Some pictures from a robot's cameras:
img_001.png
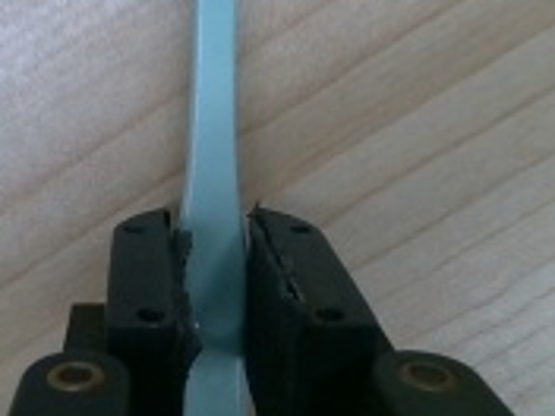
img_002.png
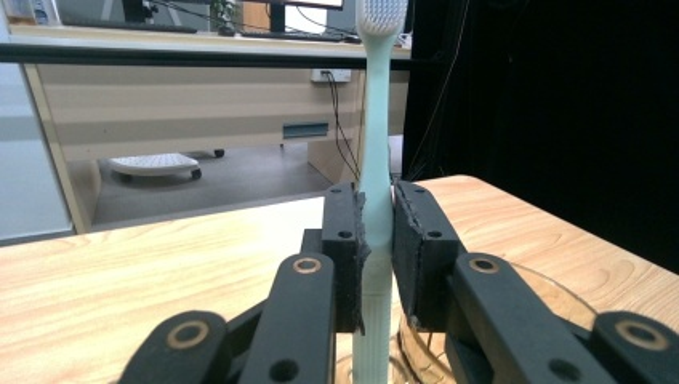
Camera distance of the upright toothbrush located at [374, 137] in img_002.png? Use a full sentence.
Looking through the camera, the upright toothbrush located at [374, 137] in img_002.png is about 94 mm away.
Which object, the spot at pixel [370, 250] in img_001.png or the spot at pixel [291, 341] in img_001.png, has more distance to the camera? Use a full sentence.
Comparing the spot at pixel [291, 341] in img_001.png and the spot at pixel [370, 250] in img_001.png, the more distant object is the spot at pixel [370, 250] in img_001.png.
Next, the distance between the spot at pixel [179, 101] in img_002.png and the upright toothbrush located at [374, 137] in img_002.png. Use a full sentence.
In the real scene, the spot at pixel [179, 101] in img_002.png and the upright toothbrush located at [374, 137] in img_002.png are separated by 1364 mm, point to point.
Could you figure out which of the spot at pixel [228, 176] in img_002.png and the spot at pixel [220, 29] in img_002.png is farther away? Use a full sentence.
Of the spot at pixel [228, 176] in img_002.png and the spot at pixel [220, 29] in img_002.png, the one sitting further away is the spot at pixel [228, 176] in img_002.png.
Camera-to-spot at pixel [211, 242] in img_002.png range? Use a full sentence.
In camera coordinates, the spot at pixel [211, 242] in img_002.png has a depth of 340 mm.
